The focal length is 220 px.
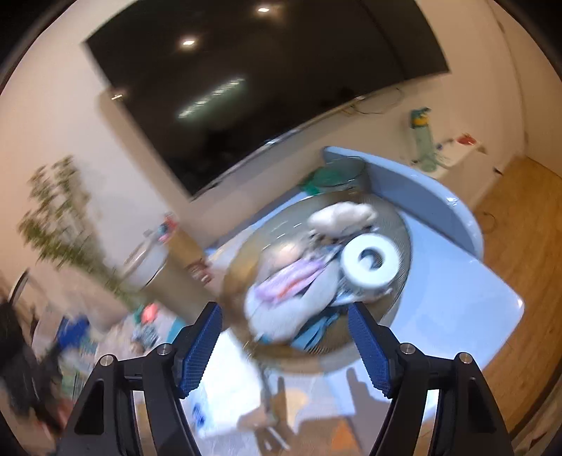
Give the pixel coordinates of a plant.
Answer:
(59, 224)

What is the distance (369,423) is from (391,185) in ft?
1.157

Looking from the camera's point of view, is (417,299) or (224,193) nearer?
(417,299)

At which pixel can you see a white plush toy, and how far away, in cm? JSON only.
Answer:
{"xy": [342, 216], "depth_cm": 25.7}

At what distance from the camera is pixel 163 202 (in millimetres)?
505

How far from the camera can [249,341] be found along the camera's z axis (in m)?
0.238

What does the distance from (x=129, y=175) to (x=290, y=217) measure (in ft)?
1.424

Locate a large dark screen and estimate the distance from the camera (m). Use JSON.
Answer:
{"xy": [267, 80], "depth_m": 0.349}

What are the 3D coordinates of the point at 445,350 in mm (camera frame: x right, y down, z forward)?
(177, 111, 166)

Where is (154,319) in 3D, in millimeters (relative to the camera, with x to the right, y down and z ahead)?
(-344, 191, 483)

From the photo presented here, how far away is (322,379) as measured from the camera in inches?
8.55

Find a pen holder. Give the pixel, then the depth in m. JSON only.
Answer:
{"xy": [183, 238], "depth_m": 0.505}

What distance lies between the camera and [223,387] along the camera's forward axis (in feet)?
0.665

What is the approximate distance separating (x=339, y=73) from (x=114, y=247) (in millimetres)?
769

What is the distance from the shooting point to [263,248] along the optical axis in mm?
383

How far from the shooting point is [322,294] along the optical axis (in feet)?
0.805

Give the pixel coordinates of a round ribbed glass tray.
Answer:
(400, 228)

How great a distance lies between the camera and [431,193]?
0.245 meters

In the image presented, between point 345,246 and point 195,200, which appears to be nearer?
point 345,246

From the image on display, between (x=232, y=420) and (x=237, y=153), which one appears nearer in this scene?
(x=232, y=420)

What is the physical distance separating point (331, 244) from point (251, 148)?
0.910ft

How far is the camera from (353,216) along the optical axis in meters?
0.253
